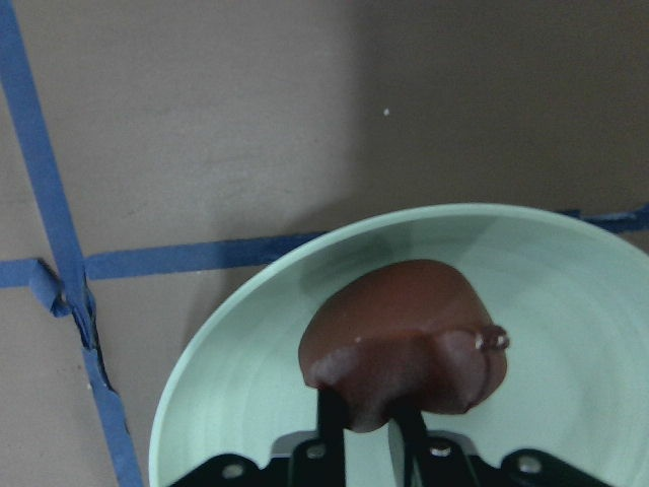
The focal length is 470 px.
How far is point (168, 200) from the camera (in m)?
0.157
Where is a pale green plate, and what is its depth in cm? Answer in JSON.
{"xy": [560, 281], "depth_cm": 15.9}
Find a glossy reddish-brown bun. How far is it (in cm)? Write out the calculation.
Location: (407, 335)
Edge pixels: (341, 396), (477, 296)
Apparent size = sqrt((477 - 341)**2 + (396 - 296)**2) = 169 px
True size ~ 5.0 cm
Depth = focal length * true size / apparent size = 470 * 5.0 / 169 = 13.9 cm
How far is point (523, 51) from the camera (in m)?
0.144
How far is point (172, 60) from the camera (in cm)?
14.3
